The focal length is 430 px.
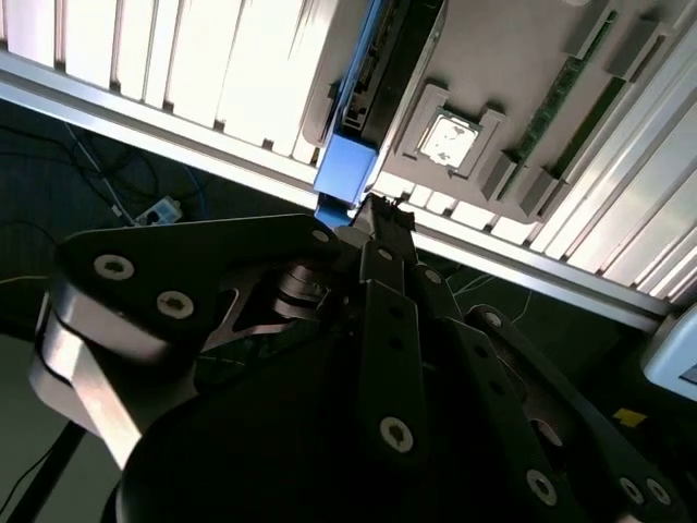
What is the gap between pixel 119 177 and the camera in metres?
1.235

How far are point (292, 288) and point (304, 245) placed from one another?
0.011 meters

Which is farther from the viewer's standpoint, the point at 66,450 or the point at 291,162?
the point at 66,450

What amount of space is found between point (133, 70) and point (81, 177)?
3.668 ft

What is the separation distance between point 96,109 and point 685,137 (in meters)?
0.451

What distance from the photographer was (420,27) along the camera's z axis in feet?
0.509

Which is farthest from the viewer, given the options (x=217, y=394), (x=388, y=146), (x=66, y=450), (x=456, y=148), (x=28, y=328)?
(x=28, y=328)

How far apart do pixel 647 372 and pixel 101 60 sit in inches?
21.52

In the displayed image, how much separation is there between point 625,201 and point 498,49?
17.2 centimetres

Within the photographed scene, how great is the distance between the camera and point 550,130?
1.038 feet

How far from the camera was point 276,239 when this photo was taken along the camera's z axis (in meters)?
0.105

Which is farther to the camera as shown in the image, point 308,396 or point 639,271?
point 639,271

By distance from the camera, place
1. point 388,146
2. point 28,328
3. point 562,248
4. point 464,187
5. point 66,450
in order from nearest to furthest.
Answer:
point 388,146, point 464,187, point 562,248, point 66,450, point 28,328

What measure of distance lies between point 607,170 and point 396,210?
0.265 metres

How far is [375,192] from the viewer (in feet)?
1.167

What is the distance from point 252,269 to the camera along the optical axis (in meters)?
0.096

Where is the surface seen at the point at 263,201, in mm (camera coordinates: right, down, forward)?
(-245, -171, 1260)

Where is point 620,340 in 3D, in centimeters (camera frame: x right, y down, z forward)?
(96.1, 28.5, 149.9)

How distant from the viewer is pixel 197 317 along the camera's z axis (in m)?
0.073

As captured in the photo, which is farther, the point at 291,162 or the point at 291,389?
the point at 291,162

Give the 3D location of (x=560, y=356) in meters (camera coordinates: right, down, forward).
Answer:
(0.779, 0.355, 1.561)

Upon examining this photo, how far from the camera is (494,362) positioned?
9.3 centimetres

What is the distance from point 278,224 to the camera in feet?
0.362
